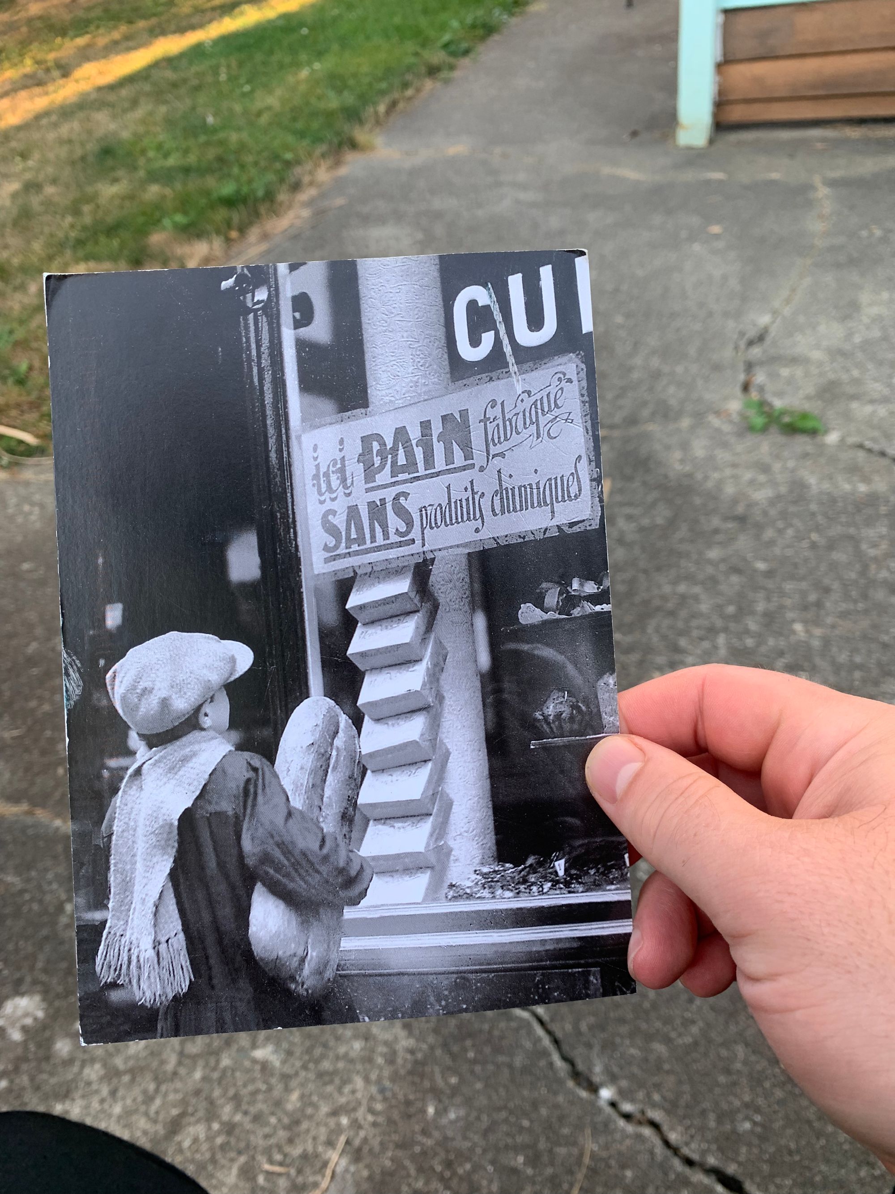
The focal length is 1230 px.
Q1. Looking at this photo, what's the depth of the black and white photograph (inches)? Use a full sentence.
A1. Seen from the camera, the black and white photograph lies at a depth of 9.5 in.

Q2. is the camera less than 6 in away from the surface at (217, 807)
A2. No

Q3. What's the depth of the surface at (298, 627) in this frame (inches)? Use a full sentence.
A3. Seen from the camera, the surface at (298, 627) lies at a depth of 9.4 in.

Q4. Compute the norm of the vector from the black and white photograph located at (332, 644) to the surface at (175, 922). I need it in inches. Use a full sentence.
A4. Measured in 3D, the distance from the black and white photograph located at (332, 644) to the surface at (175, 922) is 2.4 in.

